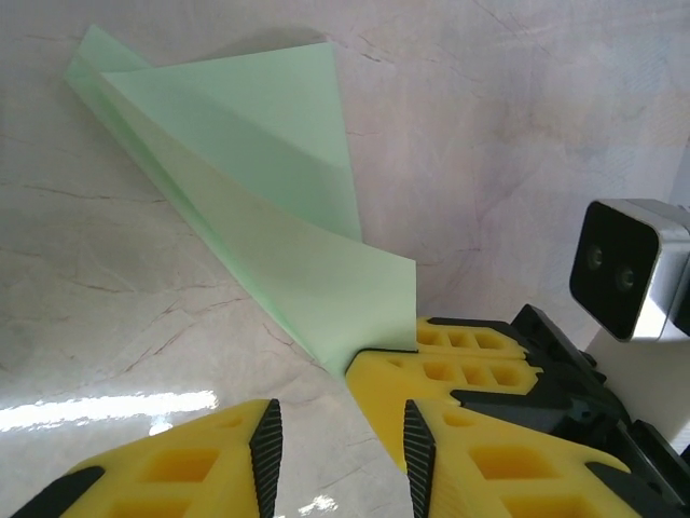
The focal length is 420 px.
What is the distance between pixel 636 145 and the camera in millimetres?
405

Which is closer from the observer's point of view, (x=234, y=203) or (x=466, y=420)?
(x=466, y=420)

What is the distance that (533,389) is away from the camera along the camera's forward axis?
0.139 metres

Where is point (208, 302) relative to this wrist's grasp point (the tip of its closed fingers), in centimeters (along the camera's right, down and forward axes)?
(-4.1, -2.2, 3.6)

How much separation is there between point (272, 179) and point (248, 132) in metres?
0.016

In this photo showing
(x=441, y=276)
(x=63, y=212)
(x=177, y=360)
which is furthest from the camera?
(x=441, y=276)

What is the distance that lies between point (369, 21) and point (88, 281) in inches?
4.82

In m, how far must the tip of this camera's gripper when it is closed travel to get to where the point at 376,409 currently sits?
0.057

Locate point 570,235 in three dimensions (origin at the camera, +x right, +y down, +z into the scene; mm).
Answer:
(185, -20, 335)

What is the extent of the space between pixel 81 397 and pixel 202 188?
6.4 centimetres

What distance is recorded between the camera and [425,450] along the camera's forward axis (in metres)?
0.075

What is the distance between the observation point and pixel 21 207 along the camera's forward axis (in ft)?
0.302

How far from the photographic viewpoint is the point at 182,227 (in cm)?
11.8

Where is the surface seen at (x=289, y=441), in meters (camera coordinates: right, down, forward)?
(-0.020, 0.072, 0.167)

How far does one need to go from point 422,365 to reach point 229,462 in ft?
0.312

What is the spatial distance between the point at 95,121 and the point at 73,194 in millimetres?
18

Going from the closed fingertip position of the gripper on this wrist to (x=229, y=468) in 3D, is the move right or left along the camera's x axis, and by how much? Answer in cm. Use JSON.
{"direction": "left", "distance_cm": 1.7}

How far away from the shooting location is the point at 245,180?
0.128 meters

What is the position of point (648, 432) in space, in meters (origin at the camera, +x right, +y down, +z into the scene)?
(0.101, 0.056, 0.136)

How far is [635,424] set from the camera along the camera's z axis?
0.463 ft

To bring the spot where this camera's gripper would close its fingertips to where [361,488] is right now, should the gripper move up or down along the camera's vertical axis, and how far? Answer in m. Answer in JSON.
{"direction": "down", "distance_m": 0.078}

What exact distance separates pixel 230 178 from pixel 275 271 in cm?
3.4

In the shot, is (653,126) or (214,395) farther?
(653,126)

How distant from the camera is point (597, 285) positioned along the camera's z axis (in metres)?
0.155

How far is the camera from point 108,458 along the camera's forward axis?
65mm

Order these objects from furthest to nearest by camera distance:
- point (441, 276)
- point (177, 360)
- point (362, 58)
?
point (441, 276) → point (362, 58) → point (177, 360)

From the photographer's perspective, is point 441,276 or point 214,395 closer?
point 214,395
